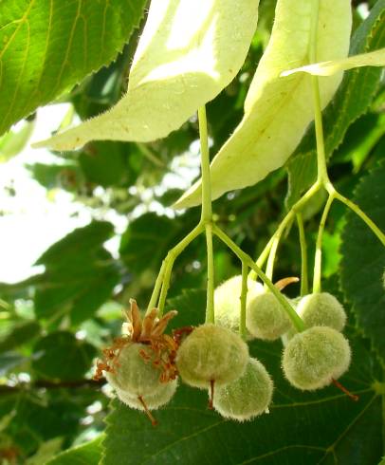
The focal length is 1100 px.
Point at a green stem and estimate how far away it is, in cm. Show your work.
Location: (208, 213)
Opposite edges: (202, 106), (211, 321)
Size in the image = sqrt((211 - 202)**2 + (321 - 106)**2) = 215 px
Real size ~ 2.8 cm
Distance from the camera = focal length * real size / size in the image = 1100 * 2.8 / 215 = 14.3 cm
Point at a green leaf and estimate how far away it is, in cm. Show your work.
Location: (76, 274)
Opposite edges: (50, 319), (106, 222)
Size in the image = sqrt((106 - 50)**2 + (319 - 222)**2) = 112 px
Real size ~ 3.5 cm
Distance from the camera = focal length * real size / size in the image = 1100 * 3.5 / 112 = 34.4 cm
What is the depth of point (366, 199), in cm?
18.6
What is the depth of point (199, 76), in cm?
13.0
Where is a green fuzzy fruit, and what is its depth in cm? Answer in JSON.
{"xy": [211, 356], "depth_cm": 12.7}
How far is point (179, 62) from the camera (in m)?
0.13
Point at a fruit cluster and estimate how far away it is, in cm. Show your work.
Location: (227, 352)
Opposite edges: (98, 371), (342, 335)
Size in the image = sqrt((342 - 98)**2 + (371 - 335)**2) = 247 px
Real size ~ 3.0 cm
Distance from the camera = focal length * real size / size in the image = 1100 * 3.0 / 247 = 13.4 cm
